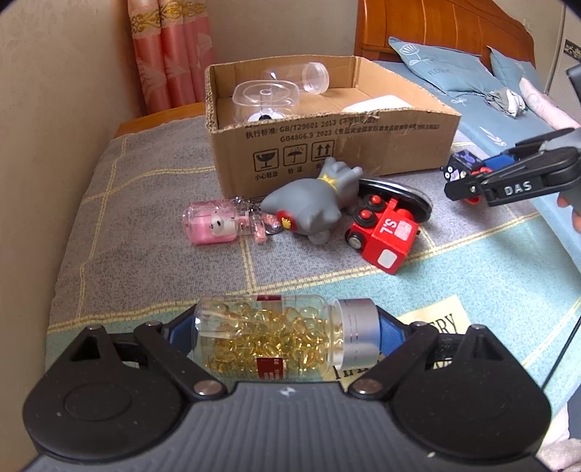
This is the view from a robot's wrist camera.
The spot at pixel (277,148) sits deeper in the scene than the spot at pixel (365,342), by 3.5 inches.
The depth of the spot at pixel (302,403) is 2.2 inches.
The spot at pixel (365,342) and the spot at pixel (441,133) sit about 9.2 inches from each other.
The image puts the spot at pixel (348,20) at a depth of 38.7 inches.
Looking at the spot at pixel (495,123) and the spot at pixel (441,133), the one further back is the spot at pixel (495,123).
